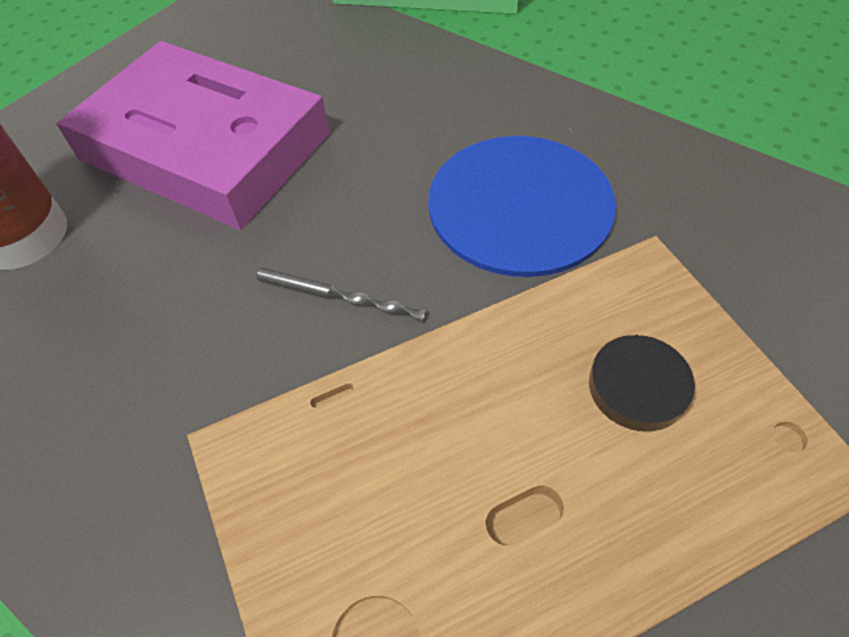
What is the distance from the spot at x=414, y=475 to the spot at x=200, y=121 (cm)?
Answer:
21.0
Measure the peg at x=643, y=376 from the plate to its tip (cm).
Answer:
0.8
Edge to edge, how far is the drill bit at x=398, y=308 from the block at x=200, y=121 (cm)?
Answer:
3.1
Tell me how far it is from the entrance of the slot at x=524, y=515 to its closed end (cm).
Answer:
0.9
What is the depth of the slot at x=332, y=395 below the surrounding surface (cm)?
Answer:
0.5
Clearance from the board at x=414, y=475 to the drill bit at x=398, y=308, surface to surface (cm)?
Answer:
1.2
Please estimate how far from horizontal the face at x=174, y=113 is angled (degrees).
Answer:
0
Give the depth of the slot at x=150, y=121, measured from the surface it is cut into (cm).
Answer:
0.3
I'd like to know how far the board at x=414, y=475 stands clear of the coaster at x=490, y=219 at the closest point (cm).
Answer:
0.9
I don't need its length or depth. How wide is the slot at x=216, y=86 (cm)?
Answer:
0.7
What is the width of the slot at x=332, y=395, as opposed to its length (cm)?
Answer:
0.5
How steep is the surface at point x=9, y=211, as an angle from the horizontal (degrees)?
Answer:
90
